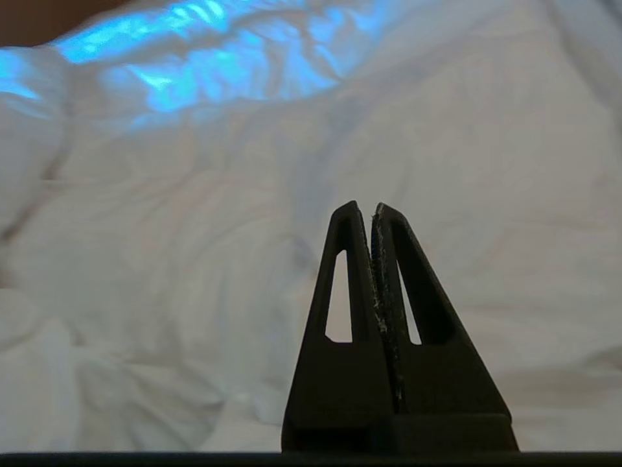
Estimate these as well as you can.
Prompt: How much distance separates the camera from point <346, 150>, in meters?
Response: 0.504 m.

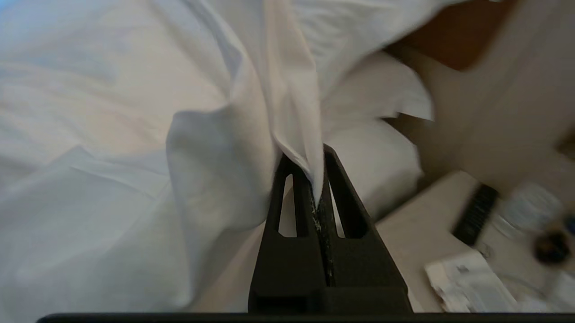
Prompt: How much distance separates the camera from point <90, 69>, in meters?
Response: 0.423 m.

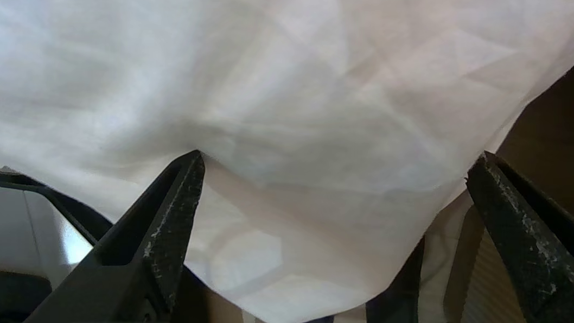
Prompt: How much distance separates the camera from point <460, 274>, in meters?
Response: 0.533 m.

